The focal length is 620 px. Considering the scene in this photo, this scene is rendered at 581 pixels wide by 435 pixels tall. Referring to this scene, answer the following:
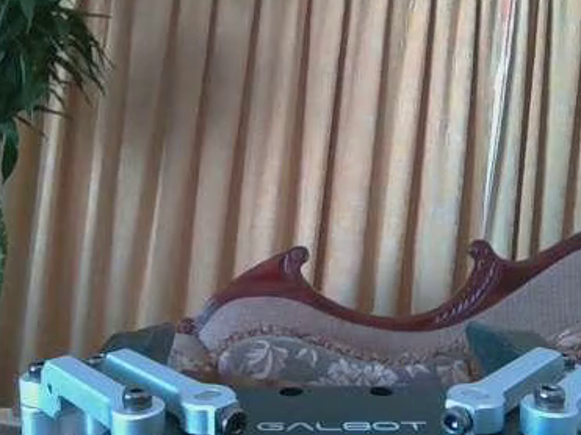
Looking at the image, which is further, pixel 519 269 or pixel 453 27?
pixel 453 27

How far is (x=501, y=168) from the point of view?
2.412 metres

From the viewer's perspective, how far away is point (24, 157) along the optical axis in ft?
8.125

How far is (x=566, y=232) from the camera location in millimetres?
2441

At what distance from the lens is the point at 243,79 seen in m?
2.460

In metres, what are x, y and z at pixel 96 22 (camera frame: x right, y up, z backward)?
(-0.785, 0.788, -2.453)

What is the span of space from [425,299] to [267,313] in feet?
2.740

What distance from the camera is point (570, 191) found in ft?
8.073

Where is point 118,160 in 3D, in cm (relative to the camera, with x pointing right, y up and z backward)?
(-69.5, 23.1, -248.0)

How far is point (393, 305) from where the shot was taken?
2.454m

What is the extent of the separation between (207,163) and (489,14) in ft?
4.153

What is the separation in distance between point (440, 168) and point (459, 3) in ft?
2.172

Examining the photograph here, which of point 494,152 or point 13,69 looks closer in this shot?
point 13,69

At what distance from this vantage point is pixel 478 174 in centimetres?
242.2

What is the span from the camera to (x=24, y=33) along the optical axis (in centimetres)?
175.3

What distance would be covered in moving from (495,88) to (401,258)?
767 mm

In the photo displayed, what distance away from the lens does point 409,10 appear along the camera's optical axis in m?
2.437

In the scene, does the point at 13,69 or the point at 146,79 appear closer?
the point at 13,69

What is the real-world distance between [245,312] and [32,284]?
3.557 ft

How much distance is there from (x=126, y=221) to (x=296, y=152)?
2.432 ft

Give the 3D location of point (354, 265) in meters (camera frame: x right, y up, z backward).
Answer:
(0.250, -0.185, -2.424)
